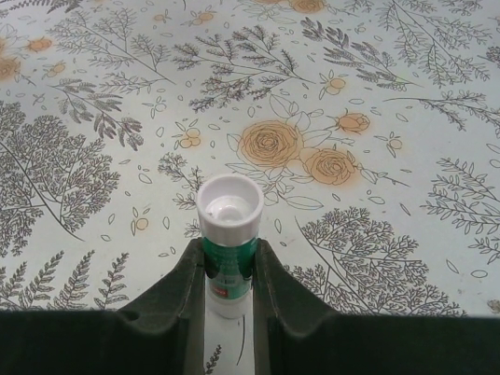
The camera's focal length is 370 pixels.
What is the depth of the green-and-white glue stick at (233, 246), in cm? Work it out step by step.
True size ≈ 1.7 cm
Opposite edges: (202, 242), (255, 249)
Size in the image = √((255 − 202)² + (249 − 242)²) = 53 px
Depth = focal length × true size / size in the image = 370 × 1.7 / 53 = 11.9 cm
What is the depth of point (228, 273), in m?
0.127
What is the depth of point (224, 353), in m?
0.165
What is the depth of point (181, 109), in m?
0.256
